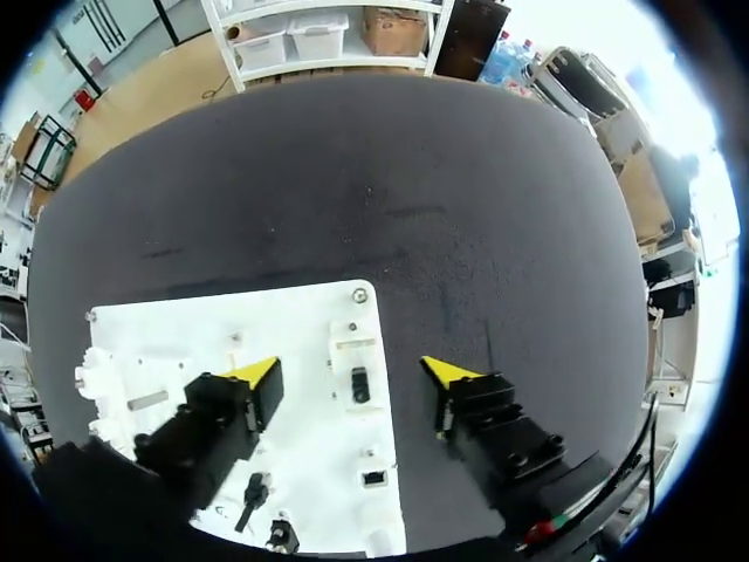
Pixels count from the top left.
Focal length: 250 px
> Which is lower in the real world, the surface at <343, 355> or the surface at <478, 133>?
the surface at <478, 133>
